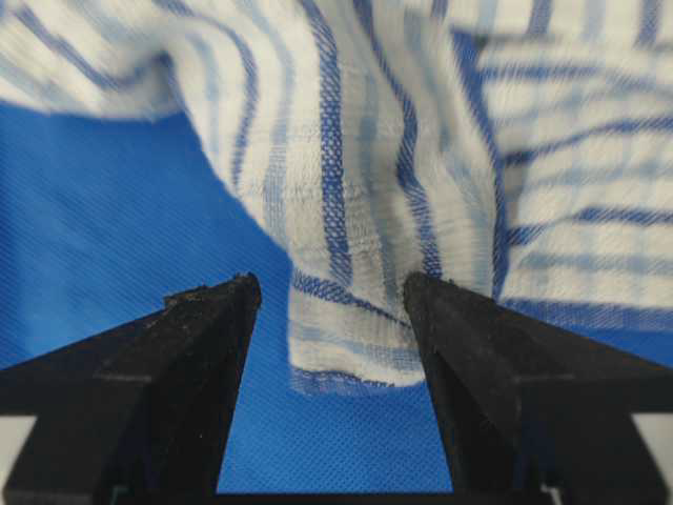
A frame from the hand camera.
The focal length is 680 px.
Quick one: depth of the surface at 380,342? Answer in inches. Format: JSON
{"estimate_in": 6.7}
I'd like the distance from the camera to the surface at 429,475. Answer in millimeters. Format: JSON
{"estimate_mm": 194}
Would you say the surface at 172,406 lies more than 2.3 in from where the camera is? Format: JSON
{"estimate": true}
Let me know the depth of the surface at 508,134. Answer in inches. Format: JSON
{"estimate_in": 7.1}
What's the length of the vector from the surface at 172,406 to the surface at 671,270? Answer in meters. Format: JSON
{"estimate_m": 0.142}
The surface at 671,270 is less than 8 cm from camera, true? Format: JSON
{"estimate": false}
